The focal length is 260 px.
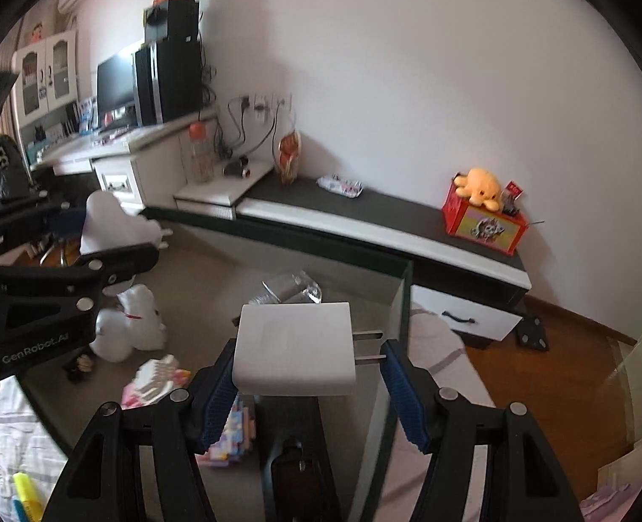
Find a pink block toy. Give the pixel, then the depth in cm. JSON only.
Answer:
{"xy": [156, 376], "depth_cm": 12.5}

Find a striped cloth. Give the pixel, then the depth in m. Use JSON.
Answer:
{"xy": [439, 340], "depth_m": 0.208}

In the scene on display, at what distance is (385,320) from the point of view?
21.9 centimetres

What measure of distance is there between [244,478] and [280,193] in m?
1.00

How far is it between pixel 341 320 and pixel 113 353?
0.559 feet

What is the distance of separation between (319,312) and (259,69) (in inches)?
45.85

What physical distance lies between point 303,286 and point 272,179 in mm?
985

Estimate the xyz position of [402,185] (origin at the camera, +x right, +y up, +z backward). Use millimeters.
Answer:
(354, 331, -1061)

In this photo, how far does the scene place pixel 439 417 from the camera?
0.207 ft

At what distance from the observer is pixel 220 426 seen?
0.07 meters

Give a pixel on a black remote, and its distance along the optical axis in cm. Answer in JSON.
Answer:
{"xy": [300, 462], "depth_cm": 12.0}

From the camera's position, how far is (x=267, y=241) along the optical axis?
0.745 ft

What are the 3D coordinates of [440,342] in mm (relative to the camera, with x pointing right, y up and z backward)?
(107, -70, -207)

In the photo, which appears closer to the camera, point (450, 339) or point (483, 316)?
point (450, 339)

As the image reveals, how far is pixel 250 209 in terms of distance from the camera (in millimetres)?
921

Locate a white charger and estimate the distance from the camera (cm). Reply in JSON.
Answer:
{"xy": [295, 348], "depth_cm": 9.9}

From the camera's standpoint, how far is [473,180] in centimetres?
79.6

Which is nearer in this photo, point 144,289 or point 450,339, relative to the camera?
point 144,289

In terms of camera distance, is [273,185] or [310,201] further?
[273,185]

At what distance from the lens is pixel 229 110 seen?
1.01 meters

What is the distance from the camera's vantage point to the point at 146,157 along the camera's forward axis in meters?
0.72
